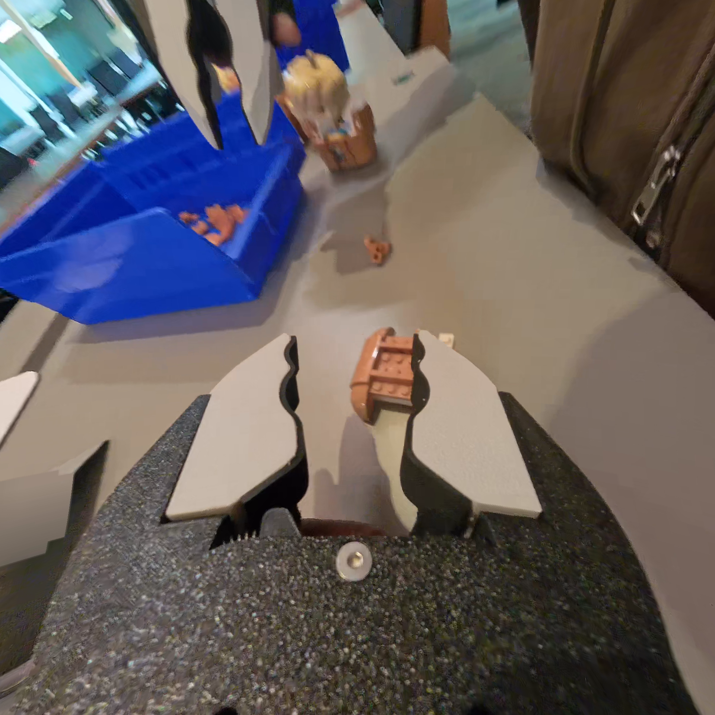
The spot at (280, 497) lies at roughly 7.0 cm from the camera.
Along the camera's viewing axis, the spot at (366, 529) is 14.9 cm out.
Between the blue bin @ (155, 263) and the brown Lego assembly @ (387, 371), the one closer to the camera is the brown Lego assembly.
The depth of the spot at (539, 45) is 19.0 cm.
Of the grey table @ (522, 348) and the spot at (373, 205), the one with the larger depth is the spot at (373, 205).
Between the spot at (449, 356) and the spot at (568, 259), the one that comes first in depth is the spot at (449, 356).
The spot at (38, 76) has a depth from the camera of 422.4 cm.
